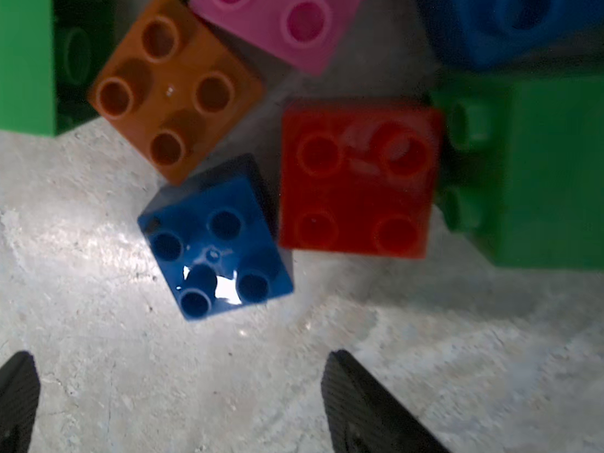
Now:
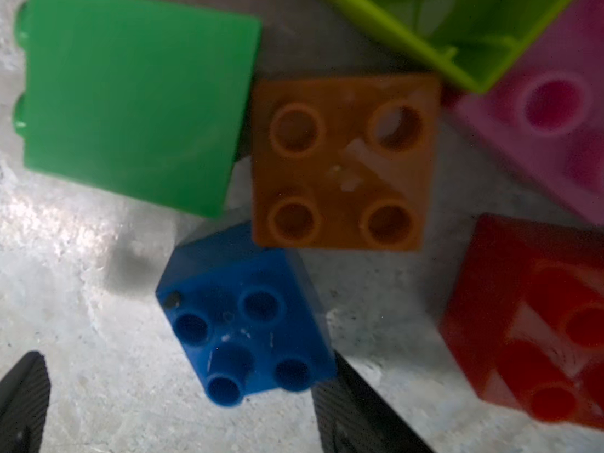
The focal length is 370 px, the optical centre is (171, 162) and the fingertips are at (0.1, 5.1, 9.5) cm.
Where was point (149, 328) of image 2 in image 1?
[61, 257]
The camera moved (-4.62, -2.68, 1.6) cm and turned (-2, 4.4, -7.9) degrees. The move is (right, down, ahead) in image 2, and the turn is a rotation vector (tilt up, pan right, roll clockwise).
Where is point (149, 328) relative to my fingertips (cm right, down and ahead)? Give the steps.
Match in image 1: (61, 257)
Lens distortion: small
With the camera's turn undone = (61, 257) rotated by (2, -4.4, 7.9) degrees = (19, 228)
Shift in x = 19 − 149 = -130 px
Pixels from centre = 19 − 171 = -152 px
Depth = (focal length × move right − pixels from centre × move ahead) ÷ shift = (370 × (-4.62) − (-152) × 1.6) ÷ (-130) = (-1709.4 − (-243.2)) ÷ (-130) = -1466.2 ÷ (-130) = 11.3 cm
Right of the camera ≈ -0.7 cm
Down from the camera ≈ 4.8 cm
Offset = (right, down, depth) − fingertips = (-0.7, 4.8, 11.3) − (0.1, 5.1, 9.5) = (-0.8, -0.3, 1.8) cm
Would closing now pinch that exact spot? no
